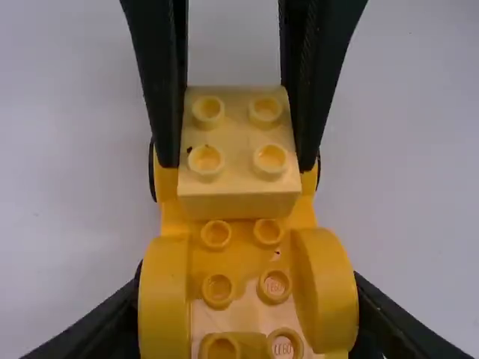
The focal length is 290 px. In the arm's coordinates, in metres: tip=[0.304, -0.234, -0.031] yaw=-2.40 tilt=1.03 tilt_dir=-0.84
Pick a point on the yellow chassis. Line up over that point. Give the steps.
Yellow chassis: at (242, 258)
Going straight down, the gripper lands at: (247, 288)
Gap right in the picture ≈ -0.002 m
Gap up in the picture ≈ 0.004 m
Picture right, in the arm's axes = (cos(yaw), sin(yaw)) = (cos(-2.40), sin(-2.40)) = (-0.737, -0.675)
Picture up, in the arm's axes = (-sin(yaw), cos(yaw)) = (0.675, -0.737)
Move = gap right * picture right + gap up * picture up = -0.002 * (-0.737, -0.675) + 0.004 * (0.675, -0.737) = (0.004, -0.002) m
Goal = tip + move = (0.304, -0.234) + (0.004, -0.002) = (0.308, -0.236) m
Length of the move = sqrt(0.004^2 + (-0.002)^2) = 0.004 m
Lined up already (within 0.02 m)? 0.004 < 0.02, so yes
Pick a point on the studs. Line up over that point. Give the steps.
Studs: at (217, 234)
Going straight down, the gripper lands at: (247, 288)
Gap right in the picture ≈ -0.009 m
Gap up in the picture ≈ 0.011 m
Picture right, in the arm's axes = (cos(yaw), sin(yaw)) = (cos(-2.40), sin(-2.40)) = (-0.737, -0.675)
Picture up, in the arm's axes = (-sin(yaw), cos(yaw)) = (0.675, -0.737)
Move = gap right * picture right + gap up * picture up = -0.009 * (-0.737, -0.675) + 0.011 * (0.675, -0.737) = (0.014, -0.002) m
Goal = tip + move = (0.304, -0.234) + (0.014, -0.002) = (0.318, -0.236) m
Length of the move = sqrt(0.014^2 + (-0.002)^2) = 0.014 m
Lined up already (within 0.02 m)? 0.014 < 0.02, so yes
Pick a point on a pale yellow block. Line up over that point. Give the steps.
Pale yellow block: at (239, 138)
Going straight down, the gripper lands at: (247, 288)
Gap right in the picture ≈ -0.004 m
Gap up in the picture ≈ 0.032 m
Picture right, in the arm's axes = (cos(yaw), sin(yaw)) = (cos(-2.40), sin(-2.40)) = (-0.737, -0.675)
Picture up, in the arm's axes = (-sin(yaw), cos(yaw)) = (0.675, -0.737)
Move = gap right * picture right + gap up * picture up = -0.004 * (-0.737, -0.675) + 0.032 * (0.675, -0.737) = (0.025, -0.021) m
Goal = tip + move = (0.304, -0.234) + (0.025, -0.021) = (0.329, -0.255) m
Length of the move = sqrt(0.025^2 + (-0.021)^2) = 0.033 m
Lined up already (within 0.02 m)? 0.033 >= 0.02, so no
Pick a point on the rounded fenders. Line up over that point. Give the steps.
Rounded fenders: at (325, 292)
Going straight down, the gripper lands at: (247, 288)
Gap right in the picture ≈ 0.018 m
Gap up in the picture ≈ -0.007 m
Picture right, in the arm's axes = (cos(yaw), sin(yaw)) = (cos(-2.40), sin(-2.40)) = (-0.737, -0.675)
Picture up, in the arm's axes = (-sin(yaw), cos(yaw)) = (0.675, -0.737)
Move = gap right * picture right + gap up * picture up = 0.018 * (-0.737, -0.675) + (-0.007) * (0.675, -0.737) = (-0.018, -0.007) m
Goal = tip + move = (0.304, -0.234) + (-0.018, -0.007) = (0.286, -0.241) m
Length of the move = sqrt((-0.018)^2 + (-0.007)^2) = 0.019 m
Lined up already (within 0.02 m)? 0.019 < 0.02, so yes
